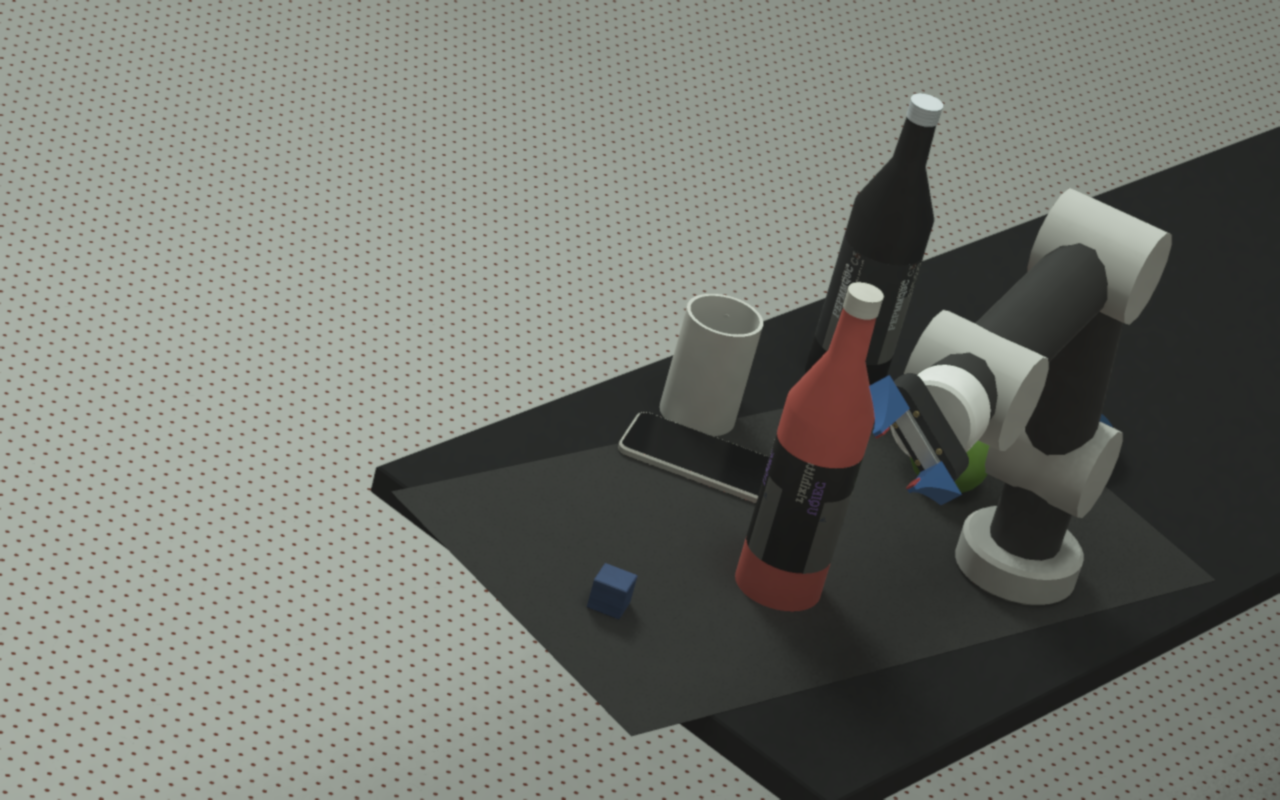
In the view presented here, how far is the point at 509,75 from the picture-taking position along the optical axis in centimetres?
559.6

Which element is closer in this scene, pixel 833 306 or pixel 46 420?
pixel 833 306

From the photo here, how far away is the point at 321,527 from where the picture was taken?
4.587m

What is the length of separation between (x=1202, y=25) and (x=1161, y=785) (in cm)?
199.4

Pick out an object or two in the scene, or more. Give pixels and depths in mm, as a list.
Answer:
- phone (695, 455): 3705 mm
- bottle (813, 467): 3466 mm

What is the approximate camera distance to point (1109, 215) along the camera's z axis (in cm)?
341.9

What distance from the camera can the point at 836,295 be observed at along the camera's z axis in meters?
3.826

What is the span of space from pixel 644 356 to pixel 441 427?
0.348 metres

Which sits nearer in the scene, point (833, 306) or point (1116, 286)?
point (1116, 286)

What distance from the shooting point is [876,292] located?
11.230 ft

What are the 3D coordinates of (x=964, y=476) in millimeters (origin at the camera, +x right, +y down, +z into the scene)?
(293, 69, 3727)

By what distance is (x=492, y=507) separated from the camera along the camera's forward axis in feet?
11.726

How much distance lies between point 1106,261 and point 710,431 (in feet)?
1.629

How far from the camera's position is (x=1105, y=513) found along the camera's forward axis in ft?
12.460

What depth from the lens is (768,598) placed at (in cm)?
353.8

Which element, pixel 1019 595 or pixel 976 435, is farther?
pixel 1019 595

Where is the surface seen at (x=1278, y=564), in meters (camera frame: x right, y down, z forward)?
(0.586, 0.151, 3.793)

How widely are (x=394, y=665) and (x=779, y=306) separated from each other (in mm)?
1025
